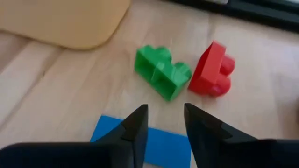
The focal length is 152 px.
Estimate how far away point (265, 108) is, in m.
0.183
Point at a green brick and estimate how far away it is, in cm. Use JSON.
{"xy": [161, 70], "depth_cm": 15.7}
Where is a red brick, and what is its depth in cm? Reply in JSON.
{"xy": [212, 70], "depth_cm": 16.5}
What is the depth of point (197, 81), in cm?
16.7
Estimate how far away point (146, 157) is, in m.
0.129
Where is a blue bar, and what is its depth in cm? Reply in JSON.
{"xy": [158, 142], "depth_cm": 13.6}
